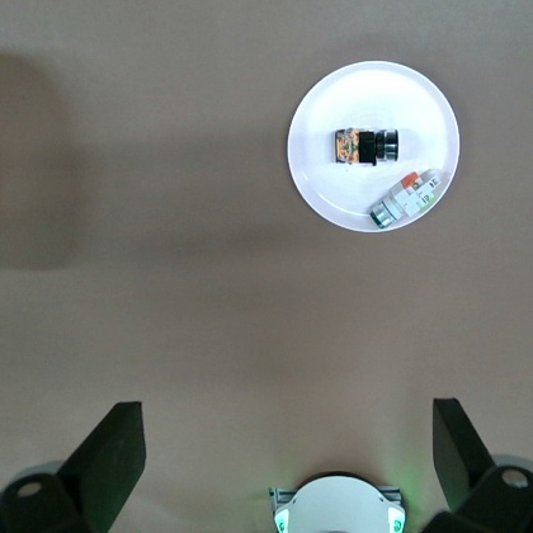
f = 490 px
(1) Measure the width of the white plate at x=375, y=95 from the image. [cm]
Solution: 18.4 cm.
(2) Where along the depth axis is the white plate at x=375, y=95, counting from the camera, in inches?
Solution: 20.5 in.
